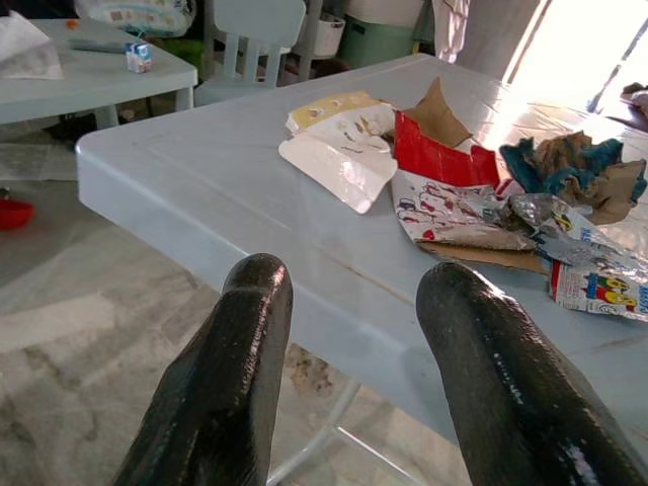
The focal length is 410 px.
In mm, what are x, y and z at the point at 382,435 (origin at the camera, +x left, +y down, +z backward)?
(-129, 454, -944)

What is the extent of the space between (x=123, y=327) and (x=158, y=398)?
1077mm

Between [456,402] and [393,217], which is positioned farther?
[393,217]

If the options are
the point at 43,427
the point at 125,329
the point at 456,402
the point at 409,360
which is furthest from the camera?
the point at 125,329

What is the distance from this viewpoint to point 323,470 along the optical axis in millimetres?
860

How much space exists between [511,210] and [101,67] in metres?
1.141

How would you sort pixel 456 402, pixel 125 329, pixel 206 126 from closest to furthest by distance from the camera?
pixel 456 402
pixel 206 126
pixel 125 329

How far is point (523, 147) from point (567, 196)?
0.057 metres

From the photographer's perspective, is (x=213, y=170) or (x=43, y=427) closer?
(x=213, y=170)

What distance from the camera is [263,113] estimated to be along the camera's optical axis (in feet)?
1.257

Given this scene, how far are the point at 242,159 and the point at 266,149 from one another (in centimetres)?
2.9

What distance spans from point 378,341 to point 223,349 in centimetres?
14.8

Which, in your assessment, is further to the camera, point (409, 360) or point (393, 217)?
point (393, 217)

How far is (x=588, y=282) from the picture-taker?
0.878ft

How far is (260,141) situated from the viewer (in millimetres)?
338

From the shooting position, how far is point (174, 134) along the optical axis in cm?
31.3

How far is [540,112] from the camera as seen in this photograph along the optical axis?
0.665 metres

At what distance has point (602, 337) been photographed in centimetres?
23.6

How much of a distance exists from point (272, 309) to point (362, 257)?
0.570 ft

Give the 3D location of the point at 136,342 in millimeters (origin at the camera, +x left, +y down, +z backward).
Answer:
(460, 249, -987)

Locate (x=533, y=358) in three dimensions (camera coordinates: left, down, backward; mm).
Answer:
(-32, 19, -63)

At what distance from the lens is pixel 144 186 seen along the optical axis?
25.2 centimetres

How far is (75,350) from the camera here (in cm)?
94.2
